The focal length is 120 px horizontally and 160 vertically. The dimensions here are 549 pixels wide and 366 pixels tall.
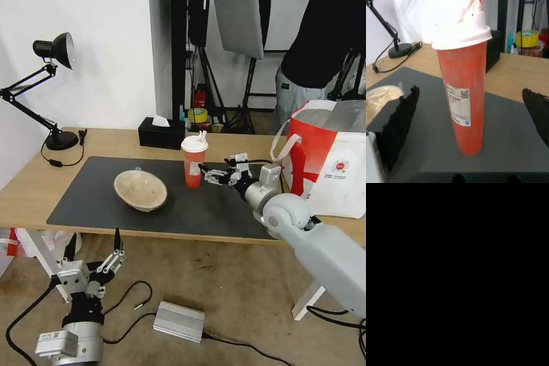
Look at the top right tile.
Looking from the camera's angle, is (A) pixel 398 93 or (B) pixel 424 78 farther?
(B) pixel 424 78

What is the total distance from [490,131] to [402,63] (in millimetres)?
556

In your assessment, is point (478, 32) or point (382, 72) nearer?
point (478, 32)

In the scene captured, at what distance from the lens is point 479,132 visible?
23.5cm

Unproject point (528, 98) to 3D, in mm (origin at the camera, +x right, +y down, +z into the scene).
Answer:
(64, 4, 108)

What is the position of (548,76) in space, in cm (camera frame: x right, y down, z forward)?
(30.2, -3.7, 39.8)

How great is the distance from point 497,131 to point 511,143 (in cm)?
3.6

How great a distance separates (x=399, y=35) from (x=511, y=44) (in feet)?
2.819

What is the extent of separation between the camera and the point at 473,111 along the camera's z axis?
0.202 m

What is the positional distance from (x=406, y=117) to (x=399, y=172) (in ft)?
0.666

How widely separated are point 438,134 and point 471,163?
0.100 metres

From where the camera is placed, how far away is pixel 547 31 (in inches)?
86.08

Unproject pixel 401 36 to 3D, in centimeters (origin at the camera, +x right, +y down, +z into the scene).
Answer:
(-46.3, -34.2, 102.0)

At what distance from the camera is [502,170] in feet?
0.732

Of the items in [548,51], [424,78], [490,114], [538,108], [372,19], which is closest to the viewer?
[538,108]

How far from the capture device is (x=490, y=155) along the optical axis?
0.246m

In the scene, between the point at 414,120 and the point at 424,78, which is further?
the point at 424,78

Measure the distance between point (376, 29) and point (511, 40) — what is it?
0.996 meters

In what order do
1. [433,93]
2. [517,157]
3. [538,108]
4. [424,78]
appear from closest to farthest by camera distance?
1. [538,108]
2. [517,157]
3. [433,93]
4. [424,78]

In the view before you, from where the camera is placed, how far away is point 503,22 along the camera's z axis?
2.195 feet

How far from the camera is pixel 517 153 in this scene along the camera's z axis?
0.240 m

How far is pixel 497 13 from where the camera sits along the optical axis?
29.92 inches

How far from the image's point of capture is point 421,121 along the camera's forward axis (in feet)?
1.119
